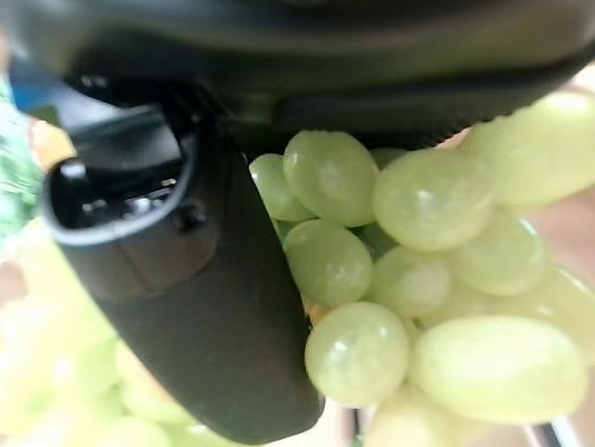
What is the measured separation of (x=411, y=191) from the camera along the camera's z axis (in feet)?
0.23

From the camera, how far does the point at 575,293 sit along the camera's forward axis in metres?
0.08

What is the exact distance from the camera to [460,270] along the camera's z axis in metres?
0.08

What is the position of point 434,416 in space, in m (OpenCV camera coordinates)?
(0.032, 0.045, 0.075)

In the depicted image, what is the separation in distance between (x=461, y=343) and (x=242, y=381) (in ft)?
0.16

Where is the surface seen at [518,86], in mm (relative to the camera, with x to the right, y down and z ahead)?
(34, -21, 54)

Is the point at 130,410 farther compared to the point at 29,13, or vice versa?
the point at 130,410

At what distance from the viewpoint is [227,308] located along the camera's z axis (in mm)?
59

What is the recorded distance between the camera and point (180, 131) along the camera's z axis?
0.178 feet

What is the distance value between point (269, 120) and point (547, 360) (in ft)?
0.25

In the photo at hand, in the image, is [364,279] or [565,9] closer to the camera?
[565,9]

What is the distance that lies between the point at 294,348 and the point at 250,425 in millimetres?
23

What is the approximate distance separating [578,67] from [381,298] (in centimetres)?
5.6

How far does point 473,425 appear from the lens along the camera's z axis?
7.8cm

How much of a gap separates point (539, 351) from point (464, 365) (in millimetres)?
15

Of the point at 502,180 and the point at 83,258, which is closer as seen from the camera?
the point at 83,258

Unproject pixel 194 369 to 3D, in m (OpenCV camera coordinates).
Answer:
(-0.020, 0.029, 0.064)

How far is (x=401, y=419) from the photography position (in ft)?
0.25

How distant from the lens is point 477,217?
0.07 metres

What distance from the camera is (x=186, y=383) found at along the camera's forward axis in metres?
0.07

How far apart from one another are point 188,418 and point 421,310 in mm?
67
